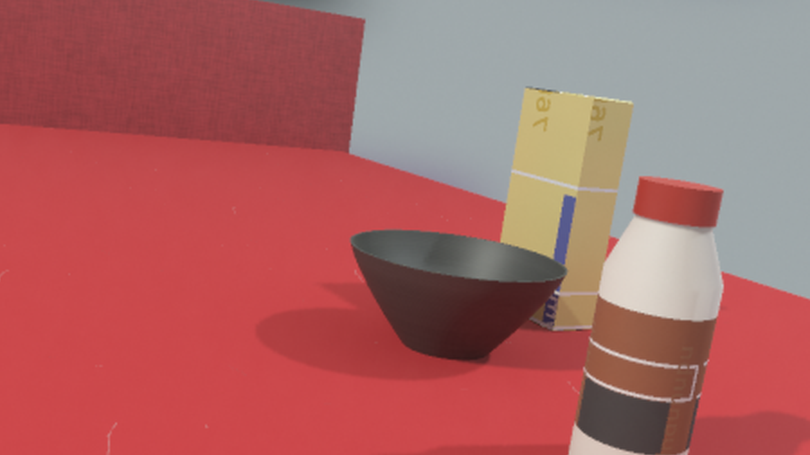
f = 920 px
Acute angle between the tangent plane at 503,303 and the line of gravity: 30°
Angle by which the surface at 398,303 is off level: 56°
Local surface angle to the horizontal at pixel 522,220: 90°
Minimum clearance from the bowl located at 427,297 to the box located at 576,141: 3 cm
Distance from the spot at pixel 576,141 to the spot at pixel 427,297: 15 cm
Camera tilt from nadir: 80°
